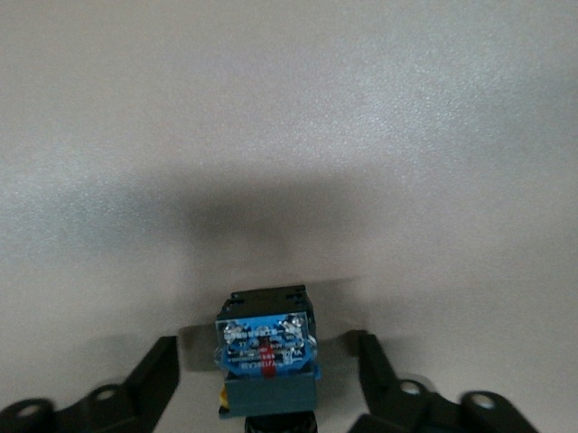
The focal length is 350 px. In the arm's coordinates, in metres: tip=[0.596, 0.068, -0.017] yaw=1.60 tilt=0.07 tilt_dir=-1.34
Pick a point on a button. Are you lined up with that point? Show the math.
Button: pixel (266, 355)
Where the gripper would land: (268, 345)
Offset right in the picture ~ 0.004 m
Offset up in the picture ~ 0.014 m, after correcting for the viewing angle (in raw pixels, the point is below the landing spot)
Picture right, in the arm's axes = (cos(yaw), sin(yaw)) = (cos(1.60), sin(1.60)) = (-0.029, 1.000)
Picture up, in the arm's axes = (-sin(yaw), cos(yaw)) = (-1.000, -0.029)
Move = offset right * picture right + offset up * picture up = 0.004 * (-0.029, 1.000) + 0.014 * (-1.000, -0.029) = (-0.014, 0.004) m
Target = tip + move = (0.596, 0.068) + (-0.014, 0.004) = (0.582, 0.072) m
Length of the move = sqrt((-0.014)**2 + 0.004**2) = 0.015 m
Lined up (within 0.02 m)? 0.015 < 0.02, so yes
